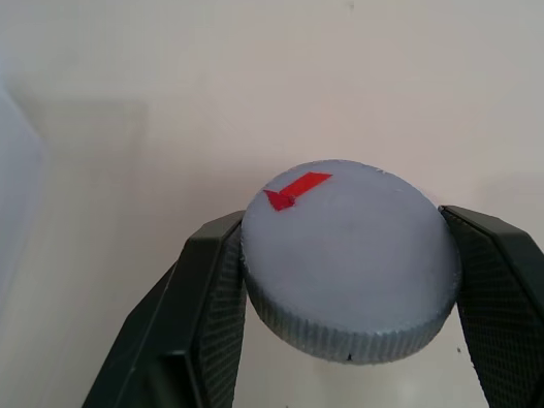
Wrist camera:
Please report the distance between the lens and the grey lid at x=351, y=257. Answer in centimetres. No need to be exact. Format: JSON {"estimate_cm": 8}
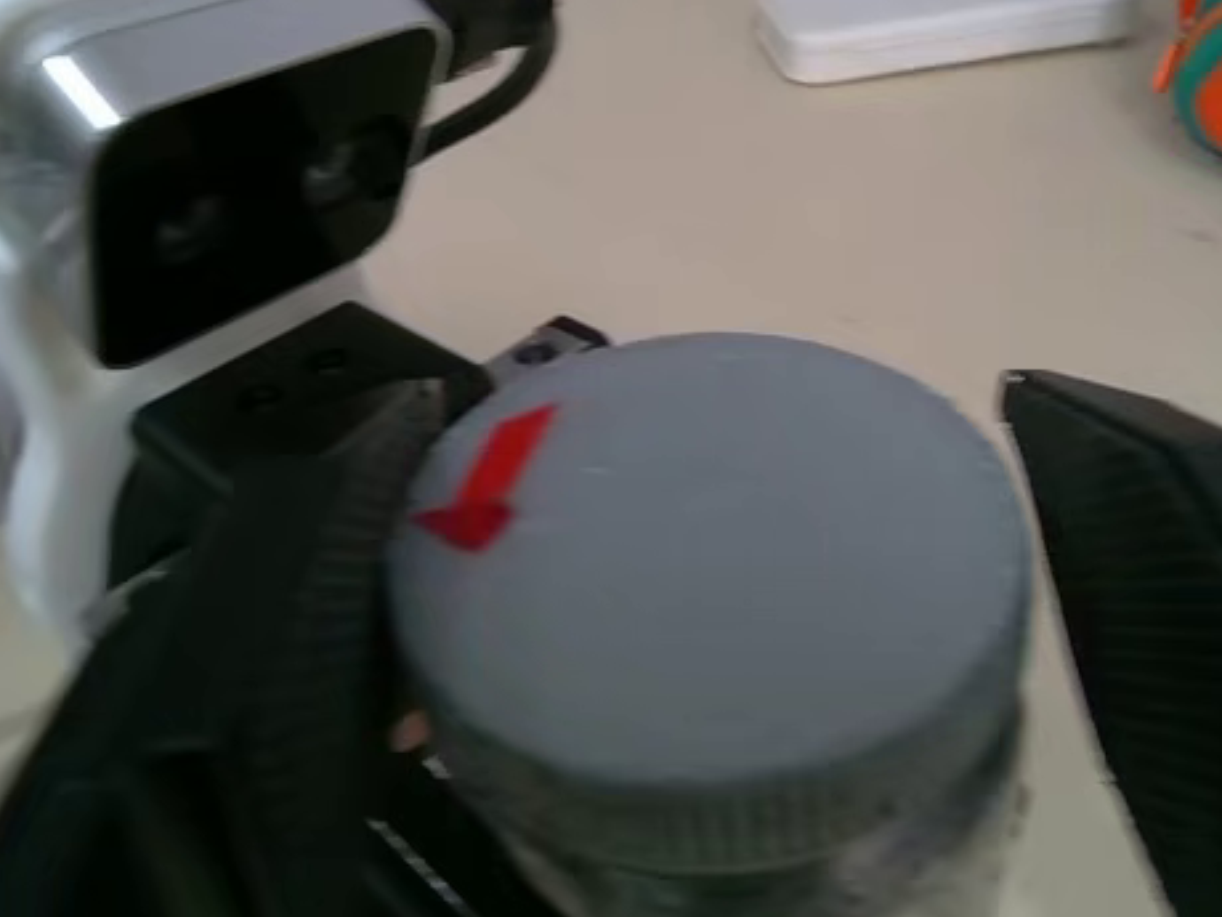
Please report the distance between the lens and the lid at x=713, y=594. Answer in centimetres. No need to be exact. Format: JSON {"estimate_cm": 8}
